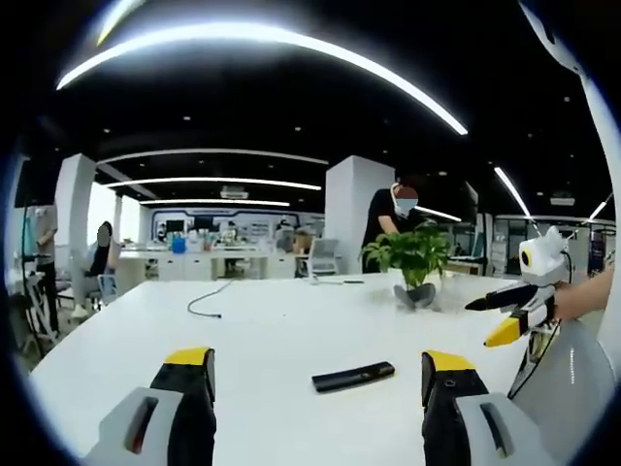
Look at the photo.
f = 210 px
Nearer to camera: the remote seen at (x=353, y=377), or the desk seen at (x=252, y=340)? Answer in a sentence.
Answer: In this photo, of the remote seen at (x=353, y=377) and the desk seen at (x=252, y=340), the one closer to the camera is the remote.
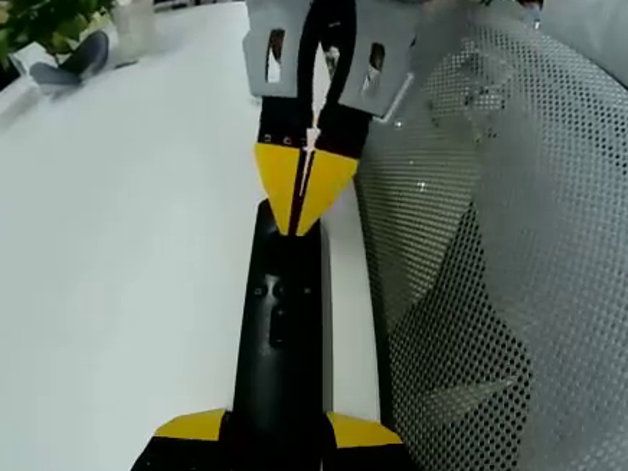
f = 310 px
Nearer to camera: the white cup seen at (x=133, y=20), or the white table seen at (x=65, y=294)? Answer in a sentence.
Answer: In this photo, of the white cup seen at (x=133, y=20) and the white table seen at (x=65, y=294), the one closer to the camera is the white table.
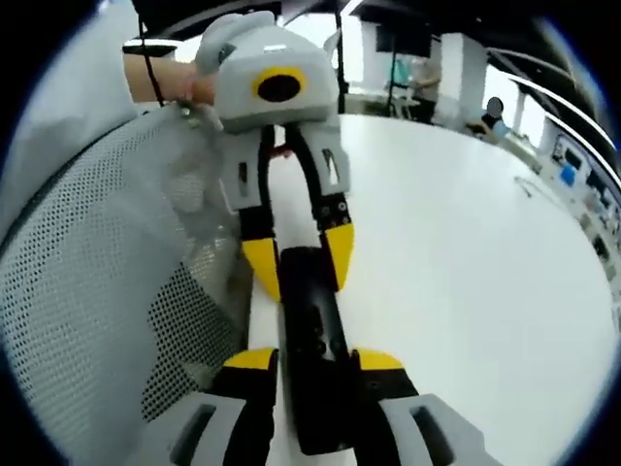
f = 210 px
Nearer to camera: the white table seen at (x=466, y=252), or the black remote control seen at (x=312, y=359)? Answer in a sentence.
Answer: In this photo, of the white table seen at (x=466, y=252) and the black remote control seen at (x=312, y=359), the one closer to the camera is the black remote control.
